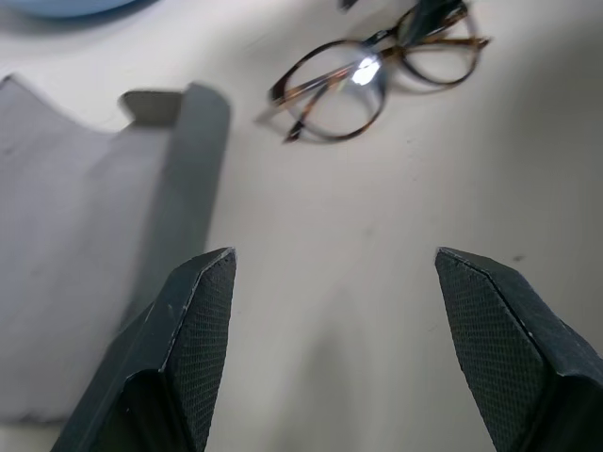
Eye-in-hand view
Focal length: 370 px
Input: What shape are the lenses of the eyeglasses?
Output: Round
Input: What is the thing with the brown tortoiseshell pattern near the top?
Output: A pair of eyeglasses
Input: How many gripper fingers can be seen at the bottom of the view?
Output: Two
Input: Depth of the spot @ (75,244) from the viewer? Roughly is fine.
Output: 18 centimetres.
